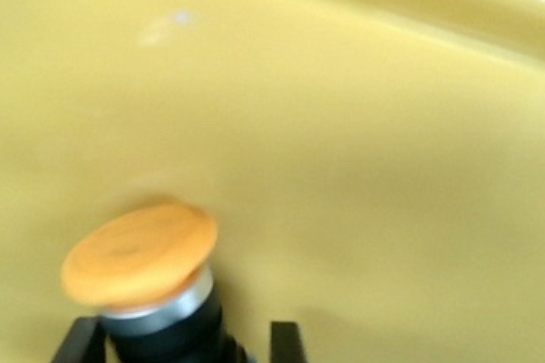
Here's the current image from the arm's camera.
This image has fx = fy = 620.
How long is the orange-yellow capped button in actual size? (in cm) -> 3.9
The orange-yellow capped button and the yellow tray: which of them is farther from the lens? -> yellow tray
